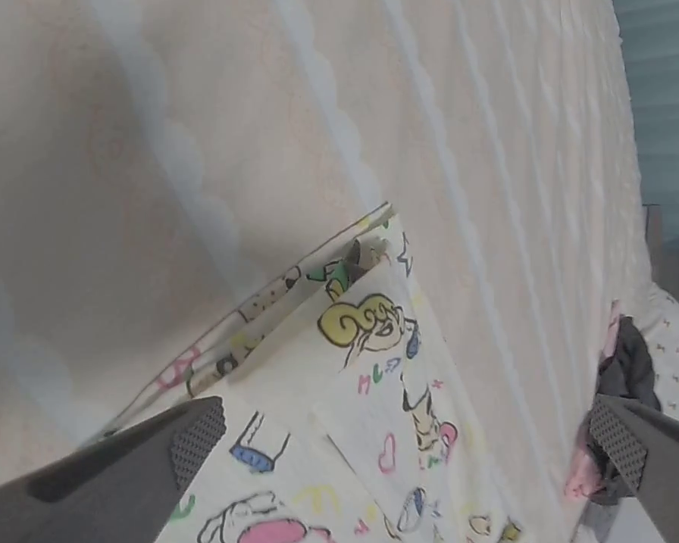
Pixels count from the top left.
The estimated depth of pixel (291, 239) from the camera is 17.1cm.
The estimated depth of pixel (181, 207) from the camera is 13.7cm.
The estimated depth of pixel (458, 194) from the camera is 25.2cm.
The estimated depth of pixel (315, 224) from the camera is 17.8cm.
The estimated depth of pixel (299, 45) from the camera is 15.8cm.
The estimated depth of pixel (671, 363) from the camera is 105.2cm.
